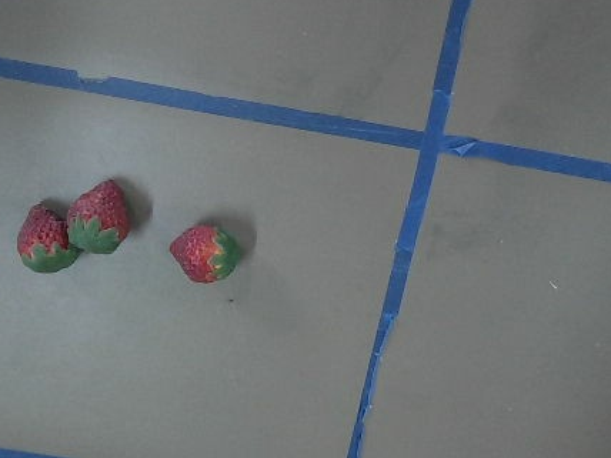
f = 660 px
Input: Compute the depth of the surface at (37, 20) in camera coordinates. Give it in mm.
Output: about 338 millimetres
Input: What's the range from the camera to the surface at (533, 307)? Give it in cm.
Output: about 37.9 centimetres
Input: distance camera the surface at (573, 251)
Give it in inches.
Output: about 14.6 inches
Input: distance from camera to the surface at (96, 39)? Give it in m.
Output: about 0.340 metres
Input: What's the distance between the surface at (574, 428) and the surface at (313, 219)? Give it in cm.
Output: about 20.7 centimetres
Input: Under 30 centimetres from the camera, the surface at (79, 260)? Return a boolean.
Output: false
